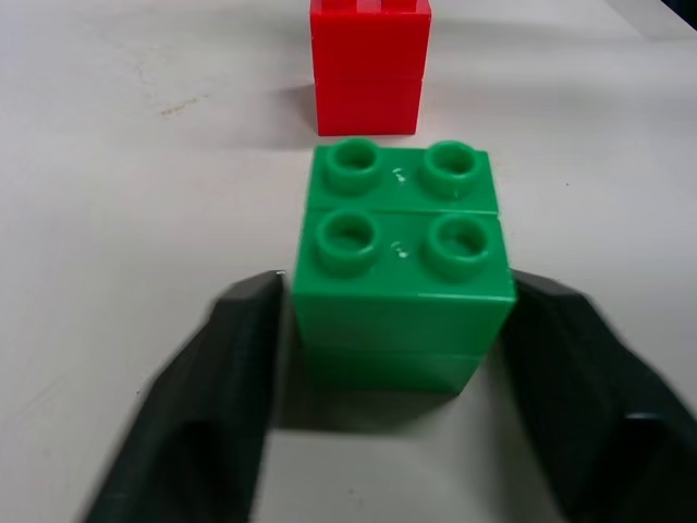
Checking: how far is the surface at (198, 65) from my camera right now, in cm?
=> 15.9 cm
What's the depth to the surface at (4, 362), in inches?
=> 3.7 in
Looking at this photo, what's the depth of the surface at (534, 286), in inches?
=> 3.6 in
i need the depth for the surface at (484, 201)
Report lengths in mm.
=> 78 mm
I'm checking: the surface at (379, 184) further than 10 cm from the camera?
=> nope
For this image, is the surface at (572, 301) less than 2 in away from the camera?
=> nope
